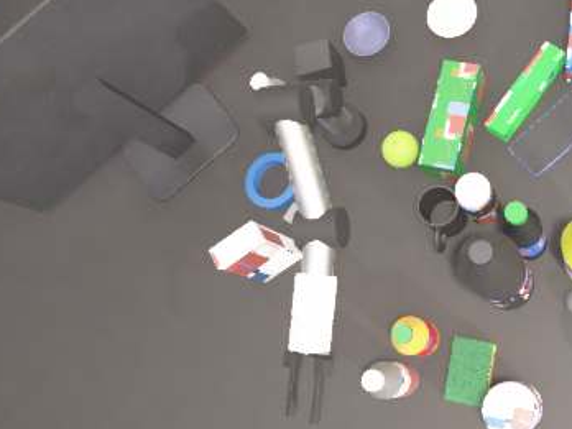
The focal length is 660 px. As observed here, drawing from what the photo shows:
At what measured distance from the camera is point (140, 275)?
137.1 cm

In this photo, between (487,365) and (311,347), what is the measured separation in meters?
0.28

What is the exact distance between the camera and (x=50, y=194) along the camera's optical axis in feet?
4.33

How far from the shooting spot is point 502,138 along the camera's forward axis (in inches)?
43.92

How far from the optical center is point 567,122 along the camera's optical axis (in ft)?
3.51

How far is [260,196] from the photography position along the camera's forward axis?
1.28 metres

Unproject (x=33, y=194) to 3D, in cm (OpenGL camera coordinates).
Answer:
(-43.3, 3.6, -129.9)

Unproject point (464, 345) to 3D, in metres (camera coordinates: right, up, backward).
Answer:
(0.287, -0.215, -1.036)

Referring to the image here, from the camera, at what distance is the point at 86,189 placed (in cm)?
147.5

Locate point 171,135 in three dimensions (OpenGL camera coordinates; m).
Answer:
(-0.208, 0.151, -1.326)

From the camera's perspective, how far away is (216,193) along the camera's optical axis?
1.34 m

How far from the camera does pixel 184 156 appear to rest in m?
1.38

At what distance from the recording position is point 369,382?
95.2 cm
